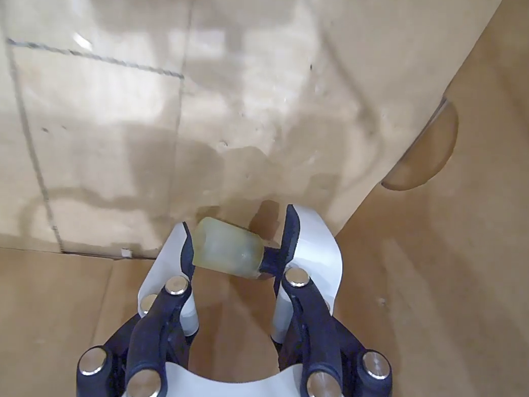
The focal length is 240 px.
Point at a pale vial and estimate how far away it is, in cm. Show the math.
Location: (224, 252)
Edges: (221, 272), (233, 224)
Size in the image = √((233 − 221)² + (272 − 224)²) = 49 px
True size ≈ 2.5 cm
Distance = focal length × true size ÷ size in the image = 240 × 2.5 ÷ 49 = 12.2 cm
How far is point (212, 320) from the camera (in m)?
0.135
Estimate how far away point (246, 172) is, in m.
0.118
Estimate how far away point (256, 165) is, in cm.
11.6
